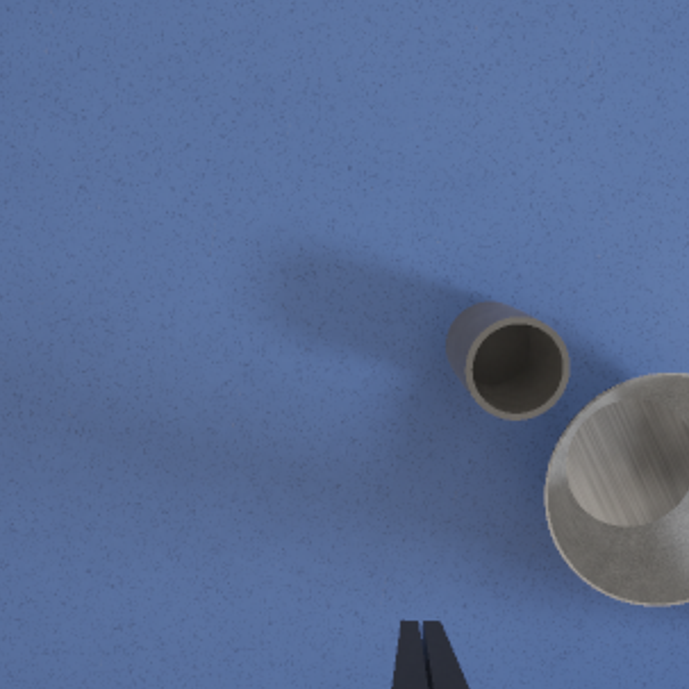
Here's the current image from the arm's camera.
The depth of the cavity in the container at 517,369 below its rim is 6 centimetres.
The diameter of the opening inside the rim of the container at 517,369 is 4 centimetres.
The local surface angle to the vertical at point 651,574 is 25°.
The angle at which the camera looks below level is 80°.
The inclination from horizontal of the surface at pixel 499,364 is 0°.
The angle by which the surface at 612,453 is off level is 0°.
